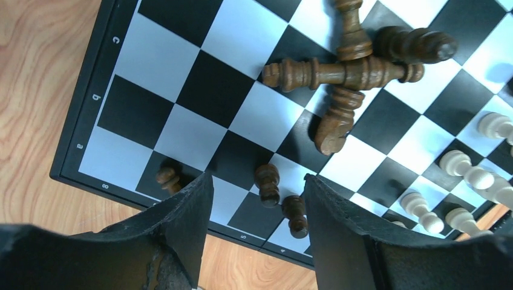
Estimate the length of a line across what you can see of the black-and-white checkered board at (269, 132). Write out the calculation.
True size ~ 23.0 cm
Opposite edges: (92, 132), (477, 132)
Size in the image = 477 - 92 = 385 px
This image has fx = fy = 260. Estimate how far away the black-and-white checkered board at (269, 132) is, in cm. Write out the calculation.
Distance from the camera = focal length * true size / size in the image = 260 * 23.0 / 385 = 15.5 cm
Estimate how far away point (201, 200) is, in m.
0.11
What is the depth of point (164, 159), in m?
0.15
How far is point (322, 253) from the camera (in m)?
0.11
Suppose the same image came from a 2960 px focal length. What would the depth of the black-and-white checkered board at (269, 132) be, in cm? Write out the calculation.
Distance from the camera = focal length * true size / size in the image = 2960 * 23.0 / 385 = 176.8 cm
